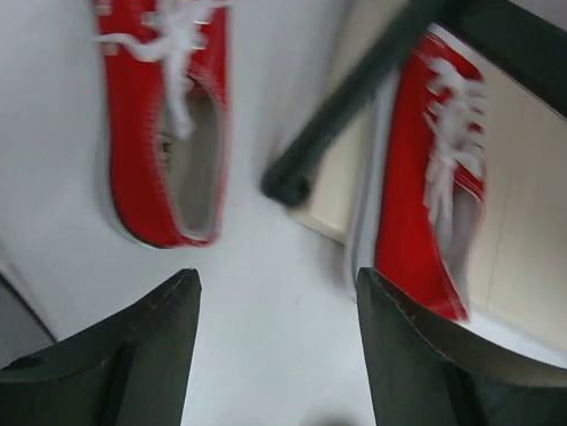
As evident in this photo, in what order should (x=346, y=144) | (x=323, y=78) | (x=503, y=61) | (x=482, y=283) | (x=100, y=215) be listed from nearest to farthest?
(x=503, y=61), (x=100, y=215), (x=346, y=144), (x=323, y=78), (x=482, y=283)

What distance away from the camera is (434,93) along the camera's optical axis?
0.32 m

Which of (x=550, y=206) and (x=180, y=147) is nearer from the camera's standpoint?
(x=180, y=147)

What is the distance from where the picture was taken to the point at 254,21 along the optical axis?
0.31 m

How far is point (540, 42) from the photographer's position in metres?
0.18

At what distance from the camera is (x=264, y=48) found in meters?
0.32

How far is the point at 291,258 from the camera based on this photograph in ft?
1.05

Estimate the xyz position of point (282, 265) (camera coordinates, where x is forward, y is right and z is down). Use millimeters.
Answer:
(317, -1, 37)

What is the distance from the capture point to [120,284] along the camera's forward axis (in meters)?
0.25

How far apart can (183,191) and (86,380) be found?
0.18m

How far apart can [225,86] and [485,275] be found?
0.31 metres

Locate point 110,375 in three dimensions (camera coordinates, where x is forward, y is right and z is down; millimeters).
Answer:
(72, -29, 27)

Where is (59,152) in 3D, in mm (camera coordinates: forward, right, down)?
(236, -120, -32)

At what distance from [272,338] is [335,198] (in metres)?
0.11

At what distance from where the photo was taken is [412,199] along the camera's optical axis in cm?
29.6

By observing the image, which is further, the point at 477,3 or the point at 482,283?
the point at 482,283

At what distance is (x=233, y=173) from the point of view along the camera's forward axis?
0.974 feet

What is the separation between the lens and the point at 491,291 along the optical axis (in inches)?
16.62

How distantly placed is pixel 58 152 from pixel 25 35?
6.2 centimetres

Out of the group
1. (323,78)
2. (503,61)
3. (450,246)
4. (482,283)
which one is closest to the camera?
(503,61)

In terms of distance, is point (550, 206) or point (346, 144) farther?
point (550, 206)

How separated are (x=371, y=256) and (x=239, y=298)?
9.1cm

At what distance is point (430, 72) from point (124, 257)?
0.24m
